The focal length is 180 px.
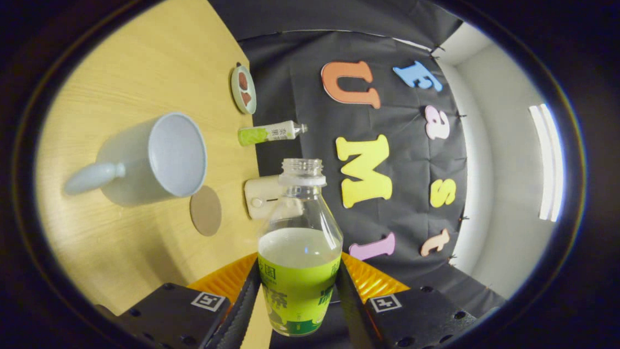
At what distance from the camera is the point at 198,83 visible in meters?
0.271

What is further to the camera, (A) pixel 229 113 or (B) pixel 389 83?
(B) pixel 389 83

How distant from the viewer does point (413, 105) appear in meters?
0.798

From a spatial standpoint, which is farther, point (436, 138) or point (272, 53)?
point (436, 138)

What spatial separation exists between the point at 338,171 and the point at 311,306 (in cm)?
70.0

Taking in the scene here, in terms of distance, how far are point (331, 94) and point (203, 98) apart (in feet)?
1.921

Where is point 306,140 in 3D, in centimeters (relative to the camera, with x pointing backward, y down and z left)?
(-73.6, -16.6, 1.3)

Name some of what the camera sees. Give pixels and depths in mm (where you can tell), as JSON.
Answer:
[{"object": "uncapped clear bottle", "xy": [298, 257]}, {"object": "small round dish", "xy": [243, 89]}, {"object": "wooden table", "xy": [125, 251]}, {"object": "round brown coaster", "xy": [206, 210], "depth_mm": 270}, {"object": "pale blue cup", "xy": [155, 158]}]

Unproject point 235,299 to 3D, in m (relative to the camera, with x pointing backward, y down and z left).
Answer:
(-0.066, 0.078, 0.040)

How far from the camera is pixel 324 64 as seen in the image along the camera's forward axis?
700mm

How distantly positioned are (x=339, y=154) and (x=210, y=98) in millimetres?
575

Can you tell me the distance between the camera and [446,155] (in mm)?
861

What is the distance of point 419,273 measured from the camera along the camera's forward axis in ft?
2.882

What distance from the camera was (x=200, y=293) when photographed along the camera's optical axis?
57mm

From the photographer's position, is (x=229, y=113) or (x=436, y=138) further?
(x=436, y=138)

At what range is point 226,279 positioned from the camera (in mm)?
85

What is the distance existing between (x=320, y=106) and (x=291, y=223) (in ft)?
2.397

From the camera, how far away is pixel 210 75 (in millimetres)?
323
